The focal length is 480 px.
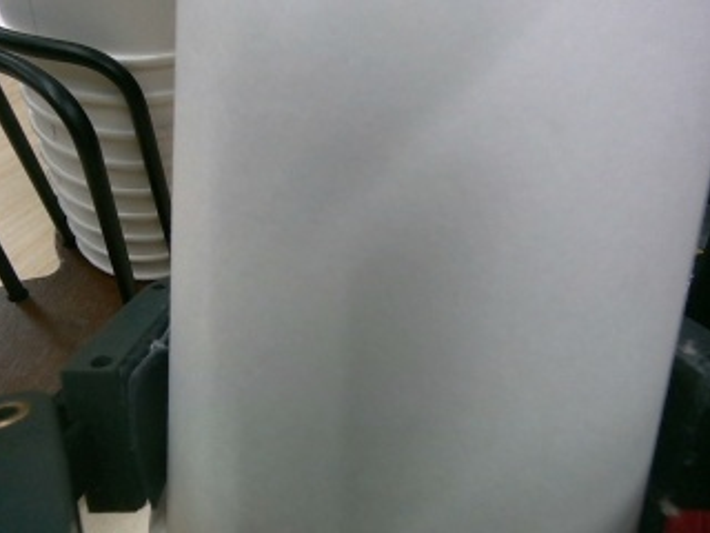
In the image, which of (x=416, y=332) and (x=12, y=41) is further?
(x=12, y=41)

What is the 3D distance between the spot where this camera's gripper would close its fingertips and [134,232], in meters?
0.146

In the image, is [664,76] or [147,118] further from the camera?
[147,118]

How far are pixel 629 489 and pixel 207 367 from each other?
2.23 inches

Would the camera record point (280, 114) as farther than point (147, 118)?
No

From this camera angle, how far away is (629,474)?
0.206 feet

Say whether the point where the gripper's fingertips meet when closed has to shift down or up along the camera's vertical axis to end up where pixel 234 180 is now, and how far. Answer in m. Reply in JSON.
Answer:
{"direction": "up", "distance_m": 0.017}

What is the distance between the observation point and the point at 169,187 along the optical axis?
20.0cm

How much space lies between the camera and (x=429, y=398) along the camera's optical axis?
0.055 m

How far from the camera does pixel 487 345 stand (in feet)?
0.177

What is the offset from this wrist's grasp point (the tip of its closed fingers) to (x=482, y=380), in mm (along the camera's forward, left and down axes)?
(-59, -9, 5)

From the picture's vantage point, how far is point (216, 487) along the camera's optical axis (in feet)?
0.201

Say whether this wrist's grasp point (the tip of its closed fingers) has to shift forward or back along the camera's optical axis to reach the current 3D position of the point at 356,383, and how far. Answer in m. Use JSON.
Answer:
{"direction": "back", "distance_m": 0.059}

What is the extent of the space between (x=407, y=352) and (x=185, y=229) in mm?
30

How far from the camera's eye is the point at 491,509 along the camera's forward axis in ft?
0.192

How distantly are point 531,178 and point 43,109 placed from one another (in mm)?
190

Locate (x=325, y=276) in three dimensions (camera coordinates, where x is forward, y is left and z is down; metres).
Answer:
(0.053, 0.003, 0.001)

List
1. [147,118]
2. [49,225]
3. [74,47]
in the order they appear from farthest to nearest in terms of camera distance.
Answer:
[49,225], [147,118], [74,47]

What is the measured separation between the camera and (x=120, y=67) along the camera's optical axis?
0.154 metres

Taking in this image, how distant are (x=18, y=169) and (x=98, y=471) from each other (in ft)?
0.974

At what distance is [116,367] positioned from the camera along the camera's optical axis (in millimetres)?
63

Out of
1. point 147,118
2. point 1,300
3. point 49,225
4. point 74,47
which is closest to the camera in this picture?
point 74,47

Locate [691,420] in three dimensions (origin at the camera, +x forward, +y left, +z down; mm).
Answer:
(65, -45, 21)

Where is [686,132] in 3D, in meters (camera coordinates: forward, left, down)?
(0.053, -0.036, -0.015)

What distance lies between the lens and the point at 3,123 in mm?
186

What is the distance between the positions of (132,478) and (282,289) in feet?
0.125

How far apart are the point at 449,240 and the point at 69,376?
52 millimetres
